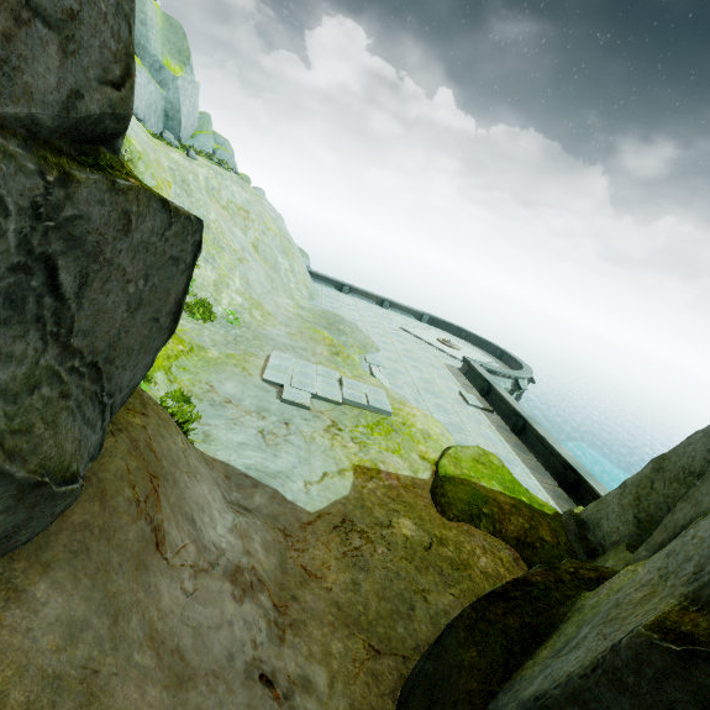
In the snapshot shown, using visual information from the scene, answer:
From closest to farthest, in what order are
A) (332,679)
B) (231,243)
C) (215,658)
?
(215,658) → (332,679) → (231,243)

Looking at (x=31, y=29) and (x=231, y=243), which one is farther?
(x=231, y=243)

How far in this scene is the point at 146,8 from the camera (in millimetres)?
22952

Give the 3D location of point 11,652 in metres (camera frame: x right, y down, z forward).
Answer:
(-1.99, 1.73, 2.23)

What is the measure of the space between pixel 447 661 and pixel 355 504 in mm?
3534

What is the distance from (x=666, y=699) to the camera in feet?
8.13

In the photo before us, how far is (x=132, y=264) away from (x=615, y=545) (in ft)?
32.5

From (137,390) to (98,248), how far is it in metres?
2.64

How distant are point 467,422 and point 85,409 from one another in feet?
49.3

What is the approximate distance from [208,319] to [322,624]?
416 inches

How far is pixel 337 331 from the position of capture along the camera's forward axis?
19184 millimetres

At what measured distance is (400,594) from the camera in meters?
6.04

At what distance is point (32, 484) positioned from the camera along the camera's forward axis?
1.88 metres

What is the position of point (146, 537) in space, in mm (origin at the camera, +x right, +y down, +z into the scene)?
(-1841, 1616, 3430)

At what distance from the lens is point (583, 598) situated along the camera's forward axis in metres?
4.52

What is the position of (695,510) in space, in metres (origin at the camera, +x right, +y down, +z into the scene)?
(5.38, 2.47, 6.22)

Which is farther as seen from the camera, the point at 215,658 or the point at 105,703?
the point at 215,658

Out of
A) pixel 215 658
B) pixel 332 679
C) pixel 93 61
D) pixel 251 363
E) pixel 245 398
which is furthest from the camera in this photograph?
pixel 251 363

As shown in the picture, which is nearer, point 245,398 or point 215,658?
point 215,658

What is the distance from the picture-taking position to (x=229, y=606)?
13.2 ft

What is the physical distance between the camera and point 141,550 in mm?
3350

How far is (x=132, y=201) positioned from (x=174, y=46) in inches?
1214

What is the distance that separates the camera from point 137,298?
2569mm
